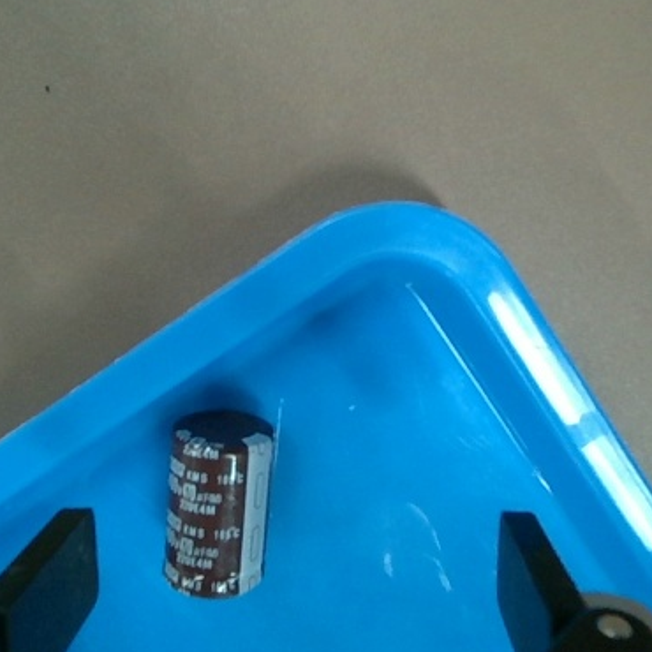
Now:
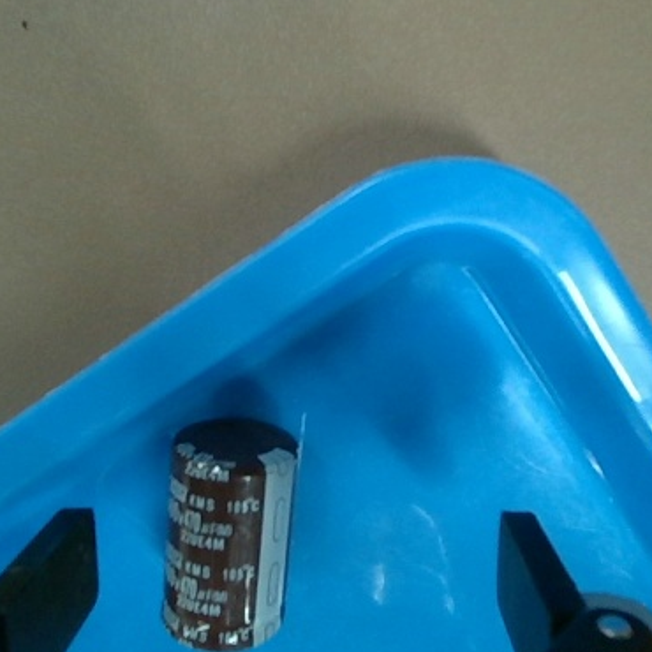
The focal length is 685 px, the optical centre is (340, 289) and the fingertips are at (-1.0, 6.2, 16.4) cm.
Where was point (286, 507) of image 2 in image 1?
[265, 480]
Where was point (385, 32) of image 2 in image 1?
[342, 94]
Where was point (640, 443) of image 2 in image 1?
[559, 441]
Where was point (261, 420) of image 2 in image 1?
[244, 410]
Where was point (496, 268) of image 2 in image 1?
[433, 287]
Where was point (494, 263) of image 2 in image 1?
[431, 283]
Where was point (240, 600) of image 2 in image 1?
[228, 555]
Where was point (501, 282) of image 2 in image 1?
[438, 298]
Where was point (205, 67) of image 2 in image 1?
[196, 123]
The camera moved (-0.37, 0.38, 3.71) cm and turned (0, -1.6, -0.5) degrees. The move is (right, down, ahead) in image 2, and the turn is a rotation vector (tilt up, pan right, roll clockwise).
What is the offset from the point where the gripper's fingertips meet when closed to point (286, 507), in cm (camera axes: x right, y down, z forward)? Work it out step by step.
In image 1: (265, 480)
Lens distortion: small
Without the rotation = (265, 480) rotated by (0, 1.6, 0.5) degrees = (283, 479)
Parallax in y = 479 - 507 = -28 px
Pixels from centre = 479 - 289 = 190 px
Depth = (focal length * move down - pixels from centre * move ahead) / parallax = (685 * 0.38 - 190 * 3.71) / (-28) = (260.3 - 704.9) / (-28) = -444.6 / (-28) = 15.9 cm
Right of the camera = (x - centre x) * depth / focal length = (286 - 340) * 15.9 / 685 = -1.3 cm
Down from the camera = (y - centre y) * depth / focal length = (507 - 289) * 15.9 / 685 = 5.1 cm
From the fingertips = (right, down, depth) - fingertips = (-1.3, 5.1, 15.9) - (-1.0, 6.2, 16.4) = (-0.3, -1.1, -0.5) cm
Between the fingers? maybe
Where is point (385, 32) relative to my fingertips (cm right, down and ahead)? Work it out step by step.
In image 1: (342, 94)
Lens distortion: small
Without the rotation = (342, 94) rotated by (0, 1.6, 0.5) degrees = (363, 94)
Parallax in y = 94 - 32 = 62 px
Pixels from centre = 94 - 289 = -195 px
Depth = (focal length * move down - pixels from centre * move ahead) / parallax = (685 * 0.38 - (-195) * 3.71) / 62 = (260.3 - (-723.45)) / 62 = 983.75 / 62 = 15.9 cm
Right of the camera = (x - centre x) * depth / focal length = (385 - 340) * 15.9 / 685 = 1.0 cm
Down from the camera = (y - centre y) * depth / focal length = (32 - 289) * 15.9 / 685 = -6.0 cm
From the fingertips = (right, down, depth) - fingertips = (1.0, -6.0, 15.9) - (-1.0, 6.2, 16.4) = (2.0, -12.2, -0.5) cm
Between the fingers? no
